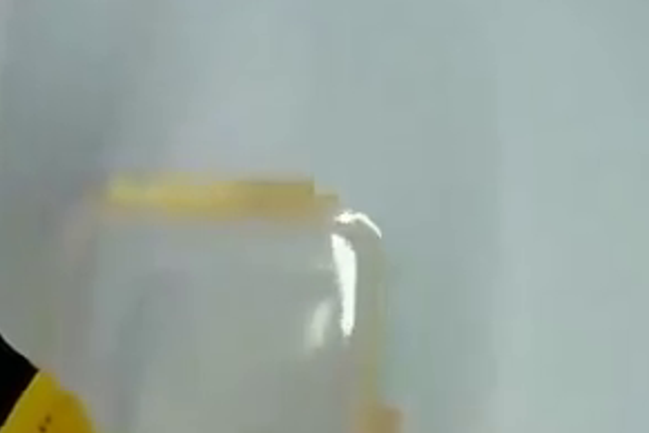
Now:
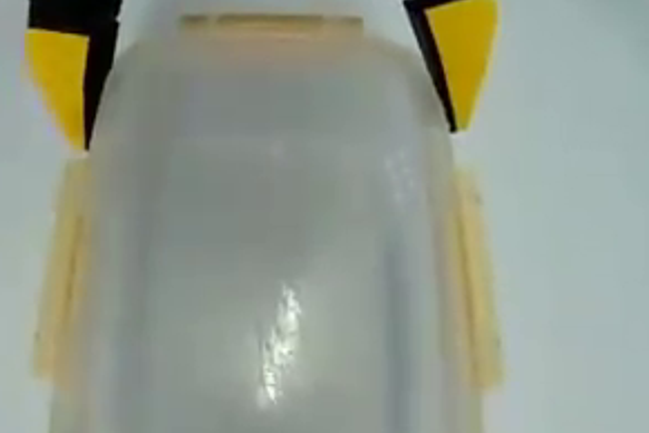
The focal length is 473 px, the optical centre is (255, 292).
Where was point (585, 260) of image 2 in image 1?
[533, 170]
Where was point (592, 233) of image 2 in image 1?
[546, 144]
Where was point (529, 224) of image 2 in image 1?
[468, 130]
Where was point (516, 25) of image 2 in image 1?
out of view
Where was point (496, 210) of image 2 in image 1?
[430, 116]
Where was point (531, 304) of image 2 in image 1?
[457, 207]
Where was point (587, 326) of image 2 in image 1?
[526, 237]
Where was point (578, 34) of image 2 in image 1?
out of view
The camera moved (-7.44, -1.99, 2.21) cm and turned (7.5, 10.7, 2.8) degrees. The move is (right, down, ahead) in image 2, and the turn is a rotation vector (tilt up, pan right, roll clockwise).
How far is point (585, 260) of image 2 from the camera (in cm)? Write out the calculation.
Match in image 1: (533, 170)
Lens distortion: too large to triangulate
Estimated depth ≈ 19.4 cm
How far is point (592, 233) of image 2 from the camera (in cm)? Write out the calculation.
Match in image 1: (546, 144)
Lens distortion: too large to triangulate
Estimated depth ≈ 19.9 cm
